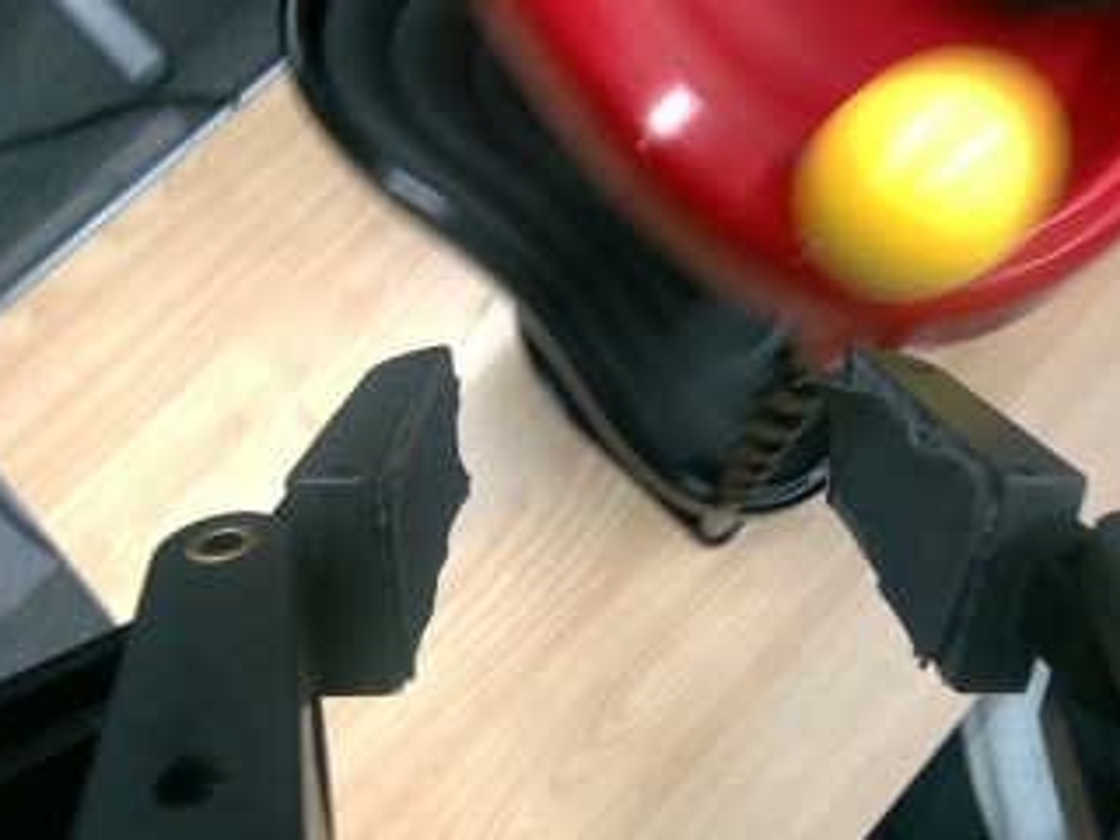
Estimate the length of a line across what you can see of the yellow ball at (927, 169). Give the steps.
Physical size: about 2.8 cm
Opposite edges: (853, 95), (1009, 251)
Size in pixels = sqrt((1009 - 853)^2 + (251 - 95)^2) = 221 px
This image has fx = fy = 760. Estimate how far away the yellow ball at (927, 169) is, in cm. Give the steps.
Depth = focal length * physical size / size in pixels = 760 * 2.8 / 221 = 9.6 cm
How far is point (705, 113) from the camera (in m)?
0.12
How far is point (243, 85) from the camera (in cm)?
141.9
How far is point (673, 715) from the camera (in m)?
0.41
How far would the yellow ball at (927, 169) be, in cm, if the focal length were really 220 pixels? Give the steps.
Depth = focal length * physical size / size in pixels = 220 * 2.8 / 221 = 2.8 cm
